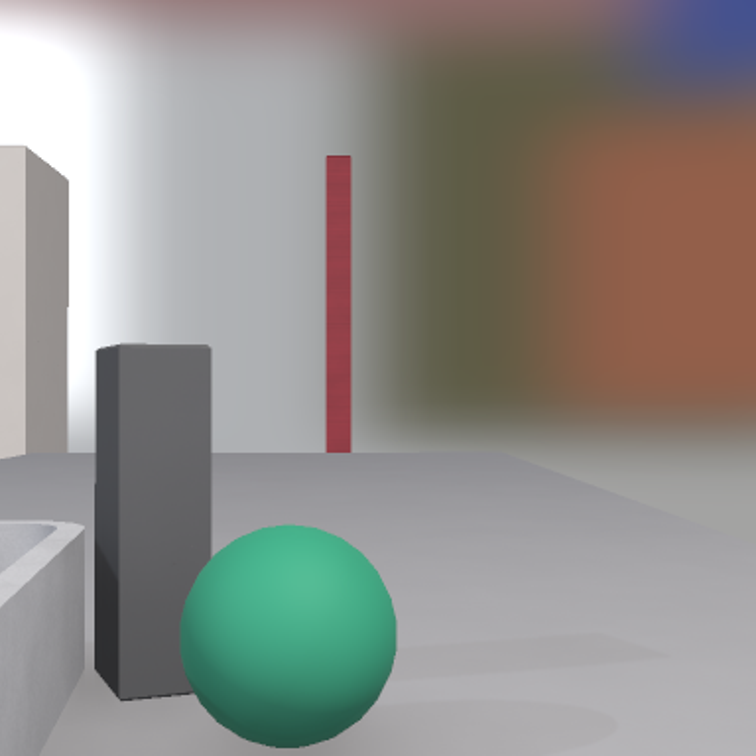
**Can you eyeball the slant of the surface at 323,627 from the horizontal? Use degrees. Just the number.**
77

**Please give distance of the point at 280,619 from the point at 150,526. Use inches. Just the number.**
2.7

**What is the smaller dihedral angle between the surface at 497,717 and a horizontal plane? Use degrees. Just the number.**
0

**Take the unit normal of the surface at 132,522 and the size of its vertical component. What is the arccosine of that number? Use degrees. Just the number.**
90

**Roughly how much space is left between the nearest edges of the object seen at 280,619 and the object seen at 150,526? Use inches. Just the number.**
0.9

